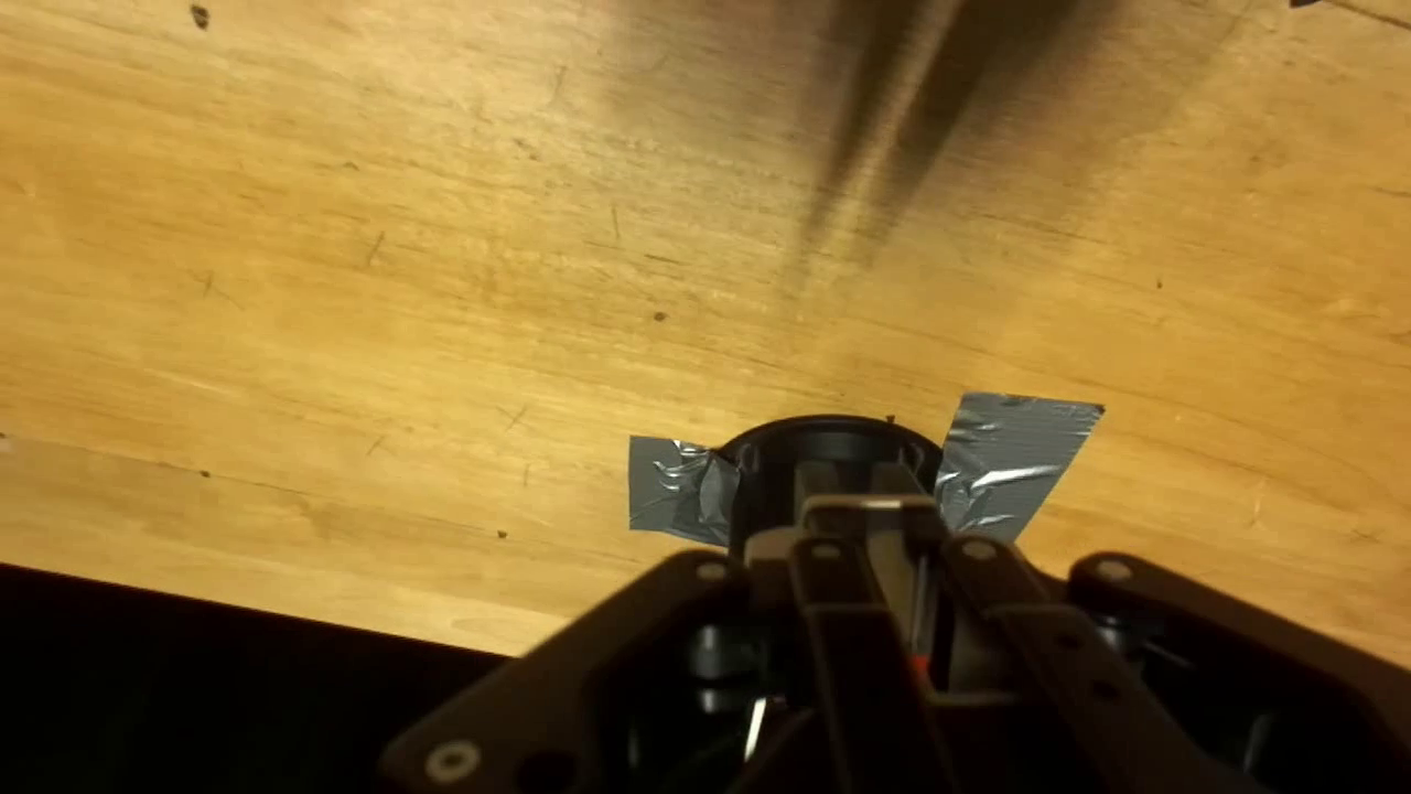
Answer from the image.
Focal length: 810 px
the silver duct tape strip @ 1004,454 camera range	306 mm
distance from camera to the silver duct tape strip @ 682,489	337 mm
